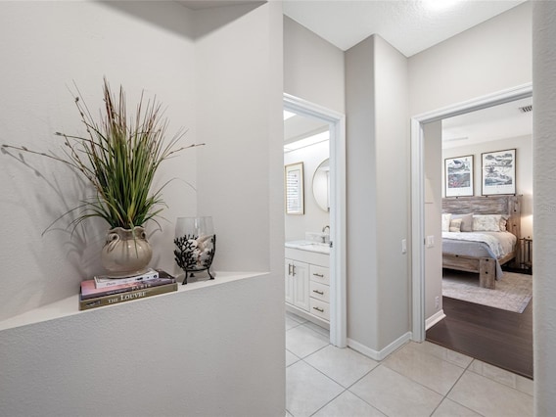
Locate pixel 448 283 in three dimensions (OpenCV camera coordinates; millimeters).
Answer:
(2792, 1231, 4244)

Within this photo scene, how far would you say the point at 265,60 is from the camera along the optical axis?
1369 mm

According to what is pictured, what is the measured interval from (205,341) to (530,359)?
2652 millimetres

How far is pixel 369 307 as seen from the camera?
2.16m

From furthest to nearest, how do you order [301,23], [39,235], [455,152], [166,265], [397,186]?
1. [455,152]
2. [397,186]
3. [301,23]
4. [166,265]
5. [39,235]

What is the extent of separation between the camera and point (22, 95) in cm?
92

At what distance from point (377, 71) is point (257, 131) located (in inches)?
54.3

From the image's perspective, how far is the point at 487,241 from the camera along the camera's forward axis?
423cm

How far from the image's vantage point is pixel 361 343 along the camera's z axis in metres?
2.22

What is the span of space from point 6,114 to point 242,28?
1.16 metres

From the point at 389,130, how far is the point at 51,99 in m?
2.28

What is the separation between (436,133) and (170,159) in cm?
285

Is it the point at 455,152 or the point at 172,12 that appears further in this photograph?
the point at 455,152

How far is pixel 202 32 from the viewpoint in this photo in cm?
143

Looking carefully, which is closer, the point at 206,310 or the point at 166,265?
the point at 206,310

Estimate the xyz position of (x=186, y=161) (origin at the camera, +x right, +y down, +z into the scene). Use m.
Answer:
(-0.54, -0.28, 1.41)

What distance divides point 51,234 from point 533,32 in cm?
150

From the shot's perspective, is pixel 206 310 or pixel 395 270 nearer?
pixel 206 310

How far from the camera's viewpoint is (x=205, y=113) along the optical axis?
1427 millimetres

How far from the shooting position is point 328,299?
100 inches

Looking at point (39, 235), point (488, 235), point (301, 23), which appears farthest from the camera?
point (488, 235)

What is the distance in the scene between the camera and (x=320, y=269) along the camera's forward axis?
2.64m

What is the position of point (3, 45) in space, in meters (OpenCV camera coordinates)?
(-1.03, -0.61, 0.88)
